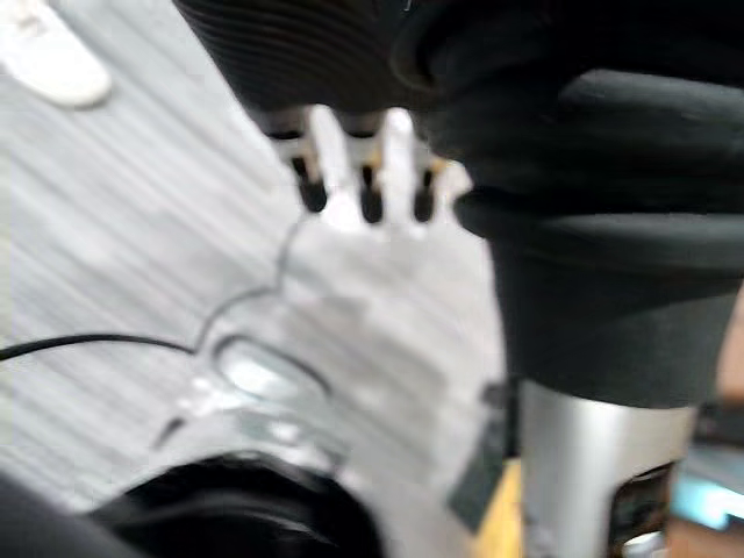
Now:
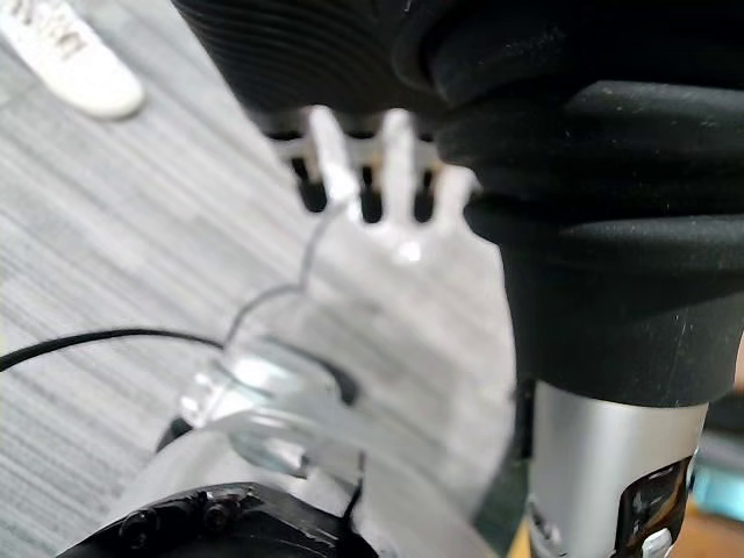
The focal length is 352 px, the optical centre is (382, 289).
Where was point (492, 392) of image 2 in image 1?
[462, 393]
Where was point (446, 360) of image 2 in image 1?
[418, 360]
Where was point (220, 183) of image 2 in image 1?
[190, 177]
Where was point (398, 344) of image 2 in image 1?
[370, 344]
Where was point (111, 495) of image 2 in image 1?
[69, 496]
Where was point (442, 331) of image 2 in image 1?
[415, 332]
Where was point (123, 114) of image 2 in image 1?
[89, 103]
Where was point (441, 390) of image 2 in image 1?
[412, 389]
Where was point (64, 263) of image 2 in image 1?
[22, 256]
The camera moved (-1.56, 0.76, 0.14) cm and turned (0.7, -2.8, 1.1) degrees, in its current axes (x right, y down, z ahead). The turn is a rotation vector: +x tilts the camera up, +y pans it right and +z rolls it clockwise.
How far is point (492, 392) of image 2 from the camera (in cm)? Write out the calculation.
Match in image 1: (462, 393)
Lens distortion: small
With the camera's turn undone = (462, 393) rotated by (-0.7, 2.8, -1.1) degrees = (483, 397)
Parallax in x = 483 - 492 = -9 px, too small to triangulate
Depth by eye ≈ 65.6 cm
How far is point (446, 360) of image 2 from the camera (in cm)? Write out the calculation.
Match in image 1: (418, 360)
Lens distortion: small
With the camera's turn undone = (418, 360) rotated by (-0.7, 2.8, -1.1) degrees = (437, 364)
Parallax in x = 437 - 446 = -9 px, too small to triangulate
Depth by eye ≈ 64.0 cm
